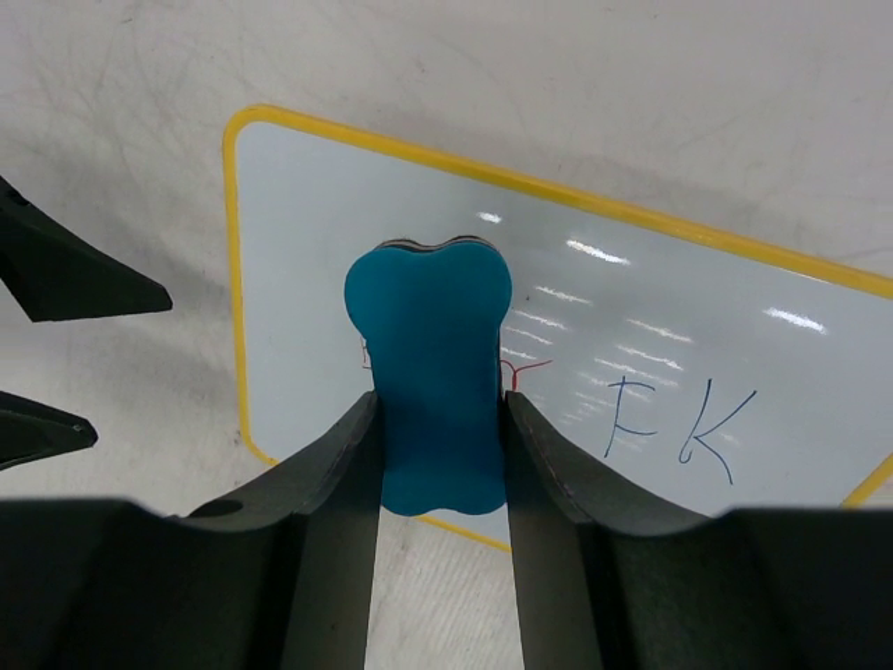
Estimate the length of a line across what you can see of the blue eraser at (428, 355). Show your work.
True size ≈ 7.3 cm
Edge pixels: (426, 245), (432, 512)
Apparent size = √((432 − 426)² + (512 − 245)²) = 267 px
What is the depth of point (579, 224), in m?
0.205
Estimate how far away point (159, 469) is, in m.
0.362
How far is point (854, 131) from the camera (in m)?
0.343
